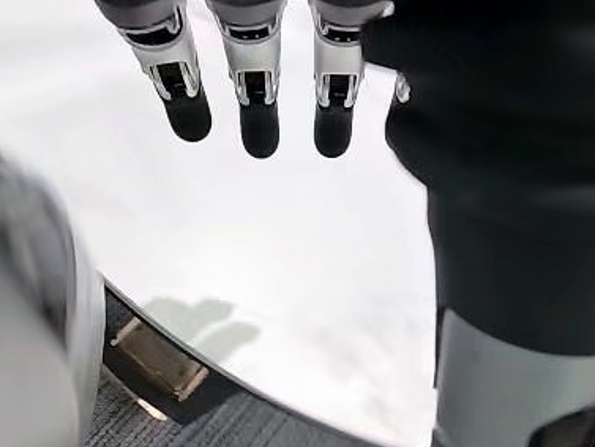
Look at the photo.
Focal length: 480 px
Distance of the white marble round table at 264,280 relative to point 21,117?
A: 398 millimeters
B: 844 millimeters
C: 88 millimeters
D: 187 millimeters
D
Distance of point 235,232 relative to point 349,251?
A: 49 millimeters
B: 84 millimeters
B
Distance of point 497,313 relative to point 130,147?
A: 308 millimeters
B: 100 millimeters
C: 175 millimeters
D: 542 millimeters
A
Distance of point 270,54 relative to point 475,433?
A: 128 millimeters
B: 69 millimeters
A
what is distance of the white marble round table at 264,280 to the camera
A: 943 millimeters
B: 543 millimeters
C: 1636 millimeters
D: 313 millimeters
D
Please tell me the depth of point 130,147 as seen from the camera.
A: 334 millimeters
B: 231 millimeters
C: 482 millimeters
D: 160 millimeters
A
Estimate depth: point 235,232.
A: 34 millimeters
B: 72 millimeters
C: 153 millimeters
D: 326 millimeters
D
